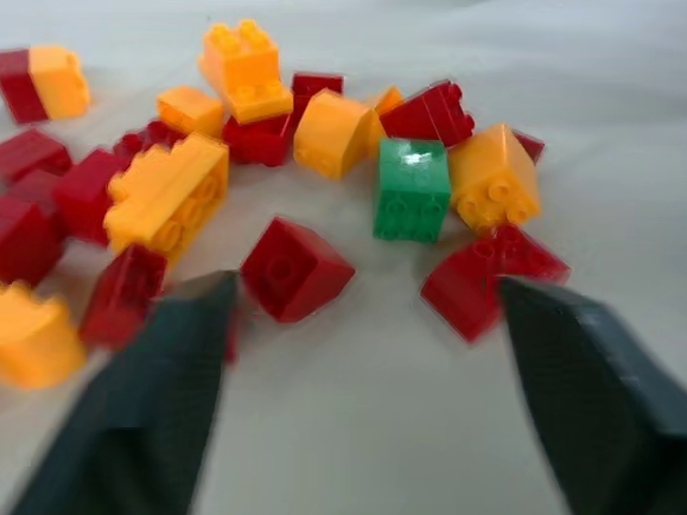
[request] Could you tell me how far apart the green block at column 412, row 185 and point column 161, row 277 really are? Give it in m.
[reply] 0.105 meters
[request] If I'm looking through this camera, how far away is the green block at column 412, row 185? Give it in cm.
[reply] 19.4 centimeters
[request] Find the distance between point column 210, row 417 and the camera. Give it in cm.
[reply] 8.2 centimeters
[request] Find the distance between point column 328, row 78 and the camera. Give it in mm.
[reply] 266 millimeters
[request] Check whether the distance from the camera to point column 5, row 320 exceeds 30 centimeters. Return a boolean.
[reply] False
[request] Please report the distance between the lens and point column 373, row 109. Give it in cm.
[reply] 23.7 centimeters
